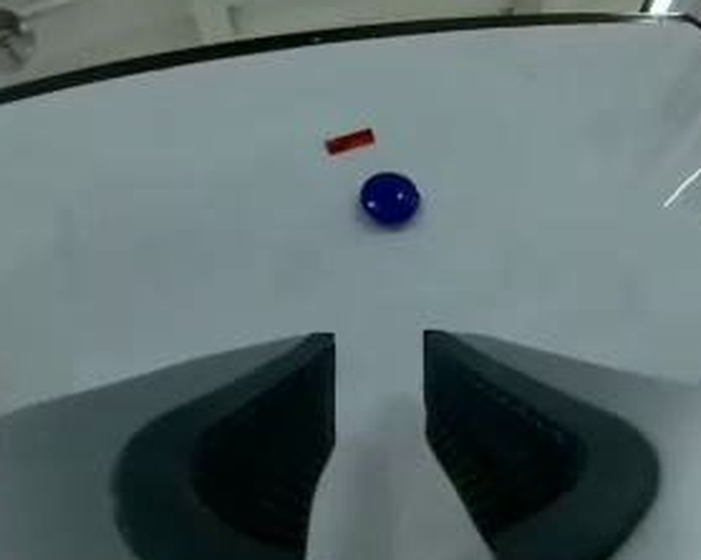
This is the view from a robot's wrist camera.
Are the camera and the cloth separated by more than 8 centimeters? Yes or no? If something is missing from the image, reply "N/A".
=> N/A
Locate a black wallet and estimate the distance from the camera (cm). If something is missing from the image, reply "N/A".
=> N/A
Distance of the surface at (107, 119) from the lens? (in cm)
=> 19.3
The surface at (117, 29): less than 85 centimeters from camera? Yes or no?
=> no
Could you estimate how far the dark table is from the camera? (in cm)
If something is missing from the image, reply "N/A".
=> N/A
